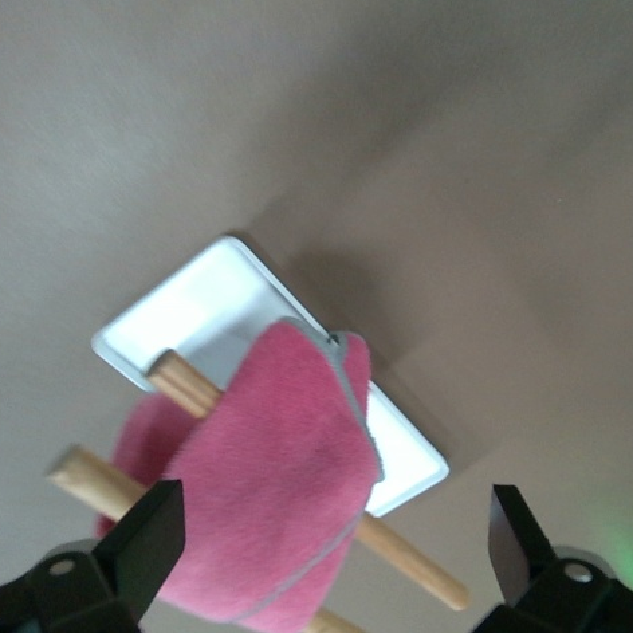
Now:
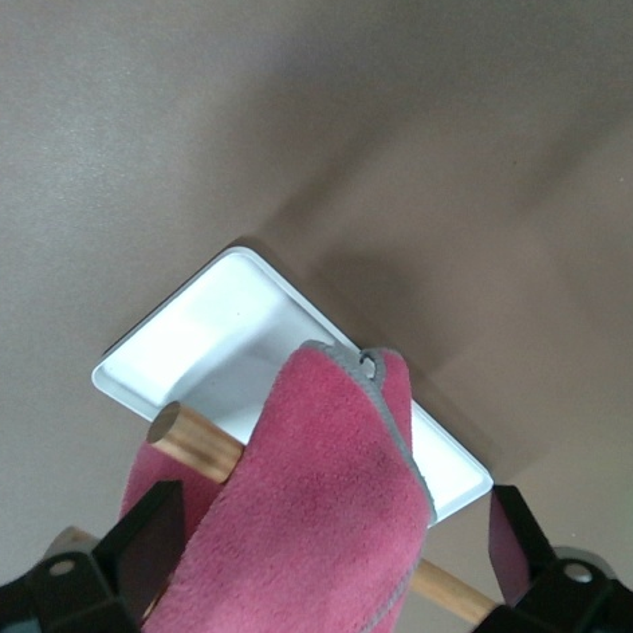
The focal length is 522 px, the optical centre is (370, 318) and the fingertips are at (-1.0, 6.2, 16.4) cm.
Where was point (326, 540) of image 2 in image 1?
[285, 475]
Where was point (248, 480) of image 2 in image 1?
[223, 416]
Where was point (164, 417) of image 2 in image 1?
[158, 358]
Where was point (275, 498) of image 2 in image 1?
[245, 434]
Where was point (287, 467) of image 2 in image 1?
[256, 410]
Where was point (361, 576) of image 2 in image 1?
[313, 511]
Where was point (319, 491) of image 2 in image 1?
[282, 433]
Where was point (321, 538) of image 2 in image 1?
[281, 472]
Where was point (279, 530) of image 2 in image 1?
[246, 460]
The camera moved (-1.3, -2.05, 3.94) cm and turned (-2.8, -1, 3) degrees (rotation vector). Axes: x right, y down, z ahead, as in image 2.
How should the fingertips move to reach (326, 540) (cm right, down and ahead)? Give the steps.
Same point in image 1: (285, 475)
Lens distortion: small
Without the rotation = (285, 475) rotated by (2.8, 1, -3) degrees = (303, 451)
Disparity in y = 451 - 540 = -89 px
Pixels from centre = 451 - 318 = 133 px
Depth = (focal length * move down - pixels from centre * move ahead) / disparity = (522 * (-2.05) - 133 * 3.94) / (-89) = (-1070.1 - 524.02) / (-89) = -1594.12 / (-89) = 17.9 cm
Right of the camera = (x - centre x) * depth / focal length = (326 - 370) * 17.9 / 522 = -1.5 cm
Down from the camera = (y - centre y) * depth / focal length = (540 - 318) * 17.9 / 522 = 7.6 cm
Offset = (right, down, depth) - fingertips = (-1.5, 7.6, 17.9) - (-1.0, 6.2, 16.4) = (-0.5, 1.4, 1.5) cm
Between the fingers? maybe
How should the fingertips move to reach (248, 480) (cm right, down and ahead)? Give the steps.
Same point in image 1: (223, 416)
Lens distortion: small
Without the rotation = (223, 416) rotated by (2.8, 1, -3) degrees = (239, 397)
Disparity in y = 397 - 480 = -83 px
Pixels from centre = 397 - 318 = 79 px
Depth = (focal length * move down - pixels from centre * move ahead) / disparity = (522 * (-2.05) - 79 * 3.94) / (-83) = (-1070.1 - 311.26) / (-83) = -1381.36 / (-83) = 16.6 cm
Right of the camera = (x - centre x) * depth / focal length = (248 - 370) * 16.6 / 522 = -3.9 cm
Down from the camera = (y - centre y) * depth / focal length = (480 - 318) * 16.6 / 522 = 5.2 cm
Offset = (right, down, depth) - fingertips = (-3.9, 5.2, 16.6) - (-1.0, 6.2, 16.4) = (-2.9, -1.0, 0.2) cm
Between the fingers? maybe
